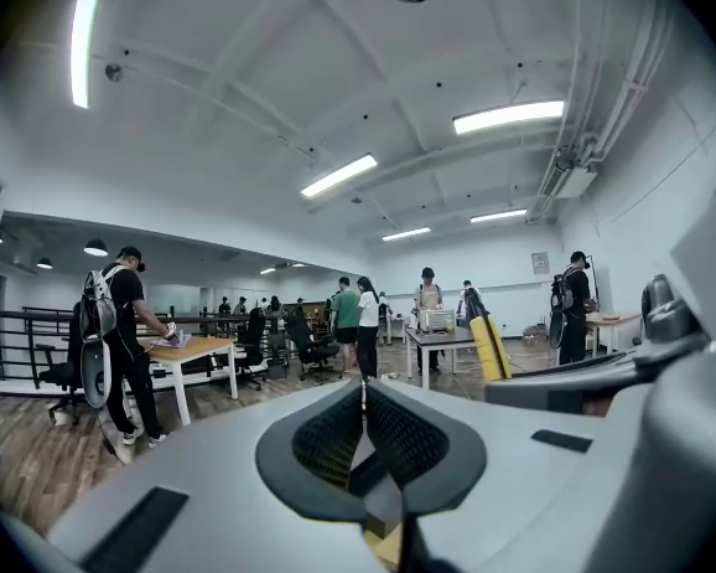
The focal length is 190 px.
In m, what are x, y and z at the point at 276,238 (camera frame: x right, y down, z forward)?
(-1.500, -0.887, 3.291)

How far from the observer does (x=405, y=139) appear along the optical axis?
7.640 ft

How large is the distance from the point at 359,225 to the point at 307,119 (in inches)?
120.03

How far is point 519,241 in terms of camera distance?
386.8 centimetres

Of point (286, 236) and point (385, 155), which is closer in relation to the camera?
point (385, 155)

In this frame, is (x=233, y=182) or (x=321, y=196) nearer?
(x=233, y=182)

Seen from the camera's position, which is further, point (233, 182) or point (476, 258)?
point (476, 258)

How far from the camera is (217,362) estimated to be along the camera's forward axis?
8.023ft

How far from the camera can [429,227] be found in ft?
12.837

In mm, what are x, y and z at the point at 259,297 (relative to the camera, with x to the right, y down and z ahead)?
(-2833, 293, 5072)

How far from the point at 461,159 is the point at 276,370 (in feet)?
13.661

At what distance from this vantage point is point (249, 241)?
9.281 ft

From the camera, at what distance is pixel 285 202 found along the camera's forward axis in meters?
3.461

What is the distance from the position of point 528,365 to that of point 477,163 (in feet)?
11.116

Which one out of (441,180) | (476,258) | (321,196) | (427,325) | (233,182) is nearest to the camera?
(427,325)

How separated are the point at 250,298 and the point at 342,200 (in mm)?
3628

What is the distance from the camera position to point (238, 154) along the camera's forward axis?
2.263m

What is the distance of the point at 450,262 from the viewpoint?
15.755 feet

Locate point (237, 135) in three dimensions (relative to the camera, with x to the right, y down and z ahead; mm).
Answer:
(-1680, -2096, 1954)

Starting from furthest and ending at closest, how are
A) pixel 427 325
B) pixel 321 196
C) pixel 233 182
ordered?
pixel 321 196, pixel 233 182, pixel 427 325

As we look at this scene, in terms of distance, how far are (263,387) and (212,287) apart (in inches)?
139.79

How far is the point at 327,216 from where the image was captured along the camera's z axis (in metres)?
4.389

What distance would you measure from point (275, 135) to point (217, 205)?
1570mm
